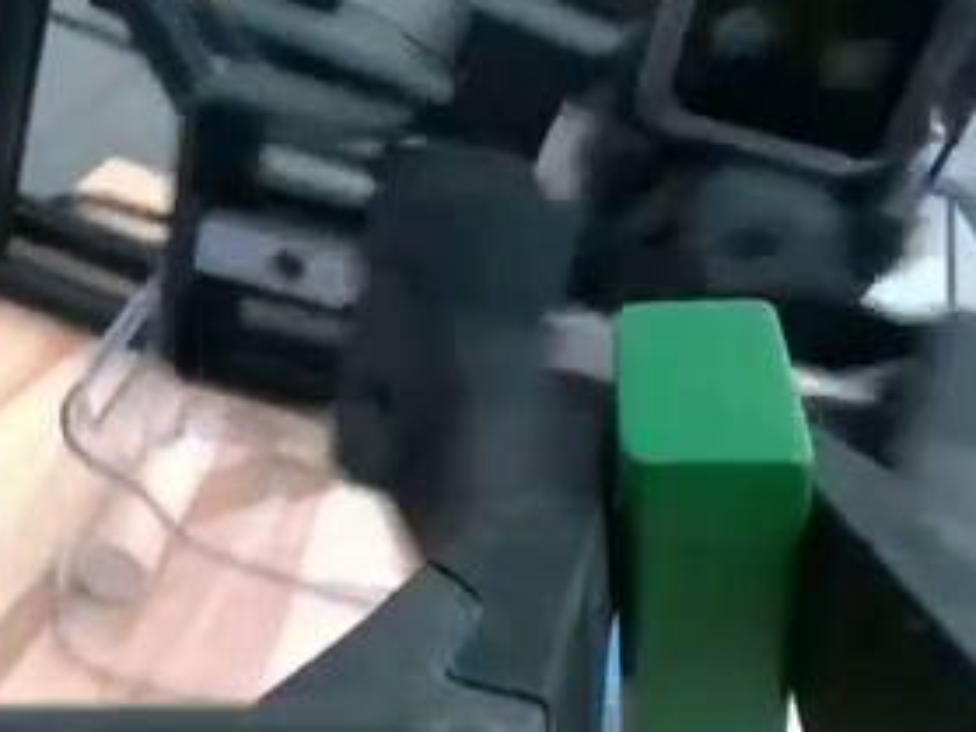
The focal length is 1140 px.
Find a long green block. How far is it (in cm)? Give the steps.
Location: (708, 520)
Endpoints: (627, 602), (792, 599)
Span in the image = √((792 − 627)² + (602 − 599)²) = 165 px
True span ≈ 1.3 cm
Depth = focal length × true span ÷ span in the image = 1140 × 1.3 ÷ 165 = 9.0 cm
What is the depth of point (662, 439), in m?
0.09
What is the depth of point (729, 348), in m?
0.10
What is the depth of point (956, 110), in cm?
18.8
